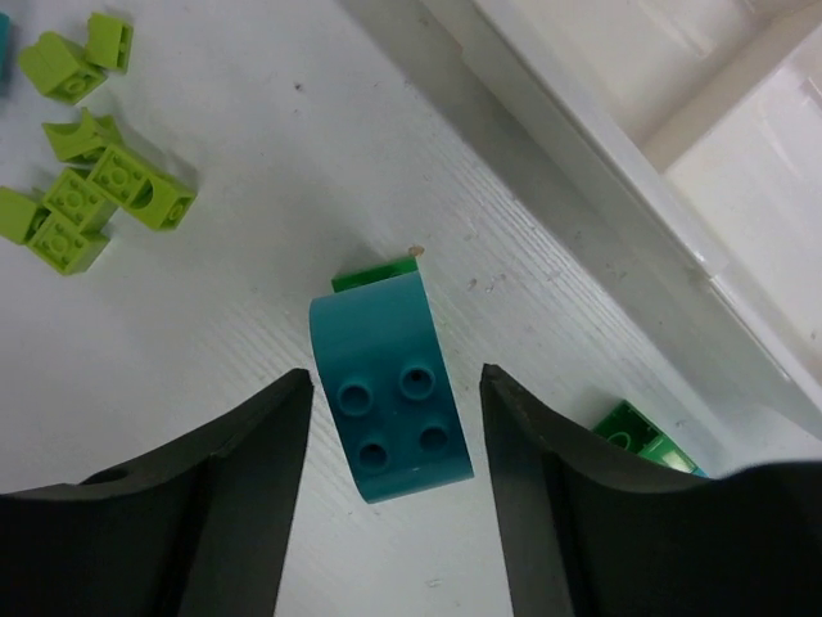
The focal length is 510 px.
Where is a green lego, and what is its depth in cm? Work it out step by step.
Pixel: (53, 63)
Endpoints: (35, 87), (81, 50)
Size in pixels = √((81 - 35)² + (87 - 50)²) = 59 px
Actual size ≈ 1.9 cm
Depth = focal length × actual size / size in pixels = 510 × 1.9 / 59 = 16.4 cm
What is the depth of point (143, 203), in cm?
17.3
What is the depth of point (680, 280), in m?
0.163
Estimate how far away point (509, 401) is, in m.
0.112
